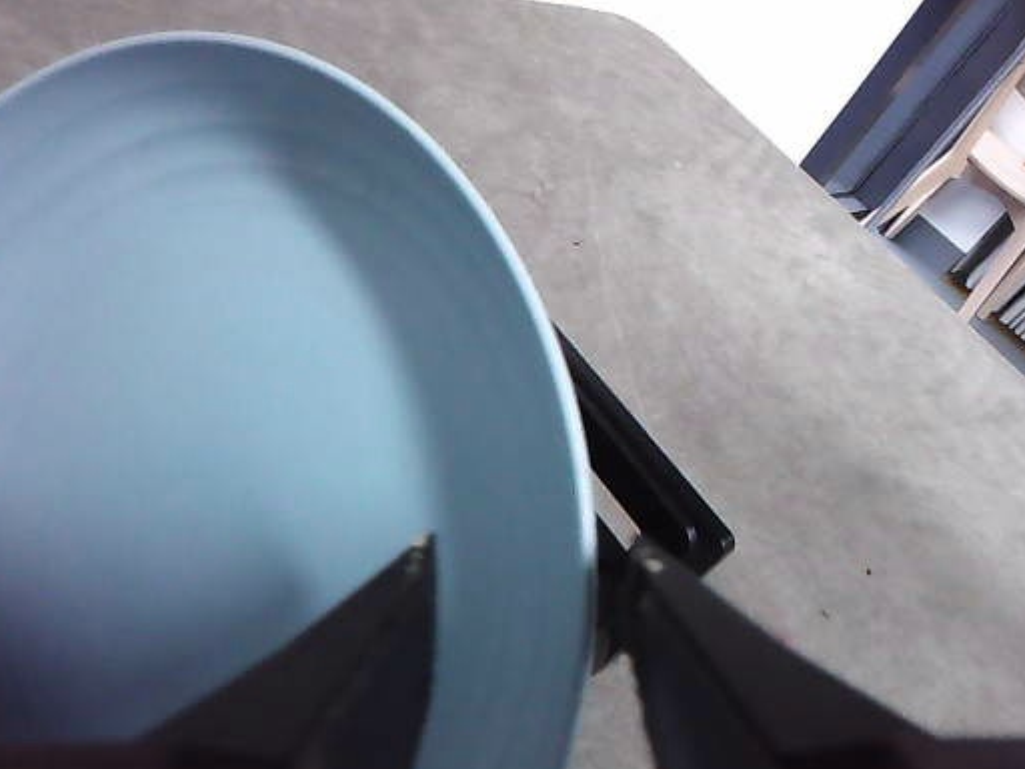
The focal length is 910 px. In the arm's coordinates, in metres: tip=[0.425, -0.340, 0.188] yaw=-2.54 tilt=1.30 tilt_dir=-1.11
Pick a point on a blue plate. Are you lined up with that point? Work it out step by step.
Blue plate: pixel (201, 405)
Going straight down, the gripper lands at: (477, 645)
Offset right in the image ~ -0.054 m
Offset up in the image ~ 0.047 m
Image right, in the arm's axes = (cos(yaw), sin(yaw)) = (cos(-2.54), sin(-2.54)) = (-0.824, -0.566)
Image up, in the arm's axes = (-sin(yaw), cos(yaw)) = (0.566, -0.824)
Move = offset right * image right + offset up * image up = -0.054 * (-0.824, -0.566) + 0.047 * (0.566, -0.824) = (0.071, -0.008) m
New position = tip + move = (0.425, -0.340) + (0.071, -0.008) = (0.496, -0.348) m
Distance to move = sqrt(0.071**2 + (-0.008)**2) = 0.071 m
Lined up (within 0.02 m)? 0.071 >= 0.02, so no
